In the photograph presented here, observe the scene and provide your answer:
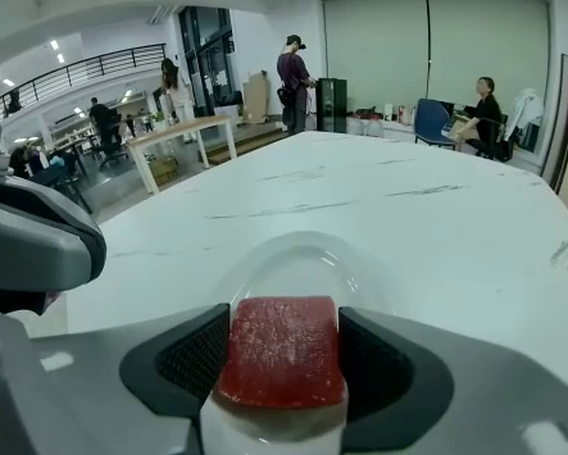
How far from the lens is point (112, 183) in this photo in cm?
283.1

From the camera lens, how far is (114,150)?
310.4 cm

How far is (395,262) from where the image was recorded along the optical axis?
6.51 inches

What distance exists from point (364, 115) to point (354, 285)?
134.43 inches

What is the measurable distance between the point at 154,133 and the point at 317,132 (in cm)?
171.6

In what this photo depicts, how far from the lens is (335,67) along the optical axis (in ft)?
8.99

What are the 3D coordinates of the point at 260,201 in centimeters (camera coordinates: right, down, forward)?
(-3.4, -3.7, 28.0)

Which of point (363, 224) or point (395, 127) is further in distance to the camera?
point (395, 127)

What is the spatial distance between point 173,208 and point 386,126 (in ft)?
10.70

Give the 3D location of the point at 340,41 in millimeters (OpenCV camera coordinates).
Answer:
(955, -3158, 2408)

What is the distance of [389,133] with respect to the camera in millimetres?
2603

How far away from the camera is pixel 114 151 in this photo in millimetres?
3176

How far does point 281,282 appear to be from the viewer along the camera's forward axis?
162 millimetres

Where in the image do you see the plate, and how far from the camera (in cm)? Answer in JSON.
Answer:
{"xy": [373, 271], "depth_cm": 16.0}

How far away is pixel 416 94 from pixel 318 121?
165.9 centimetres

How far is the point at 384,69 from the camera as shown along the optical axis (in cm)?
232.8

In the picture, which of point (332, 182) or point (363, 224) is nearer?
point (363, 224)

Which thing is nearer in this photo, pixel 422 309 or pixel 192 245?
pixel 422 309
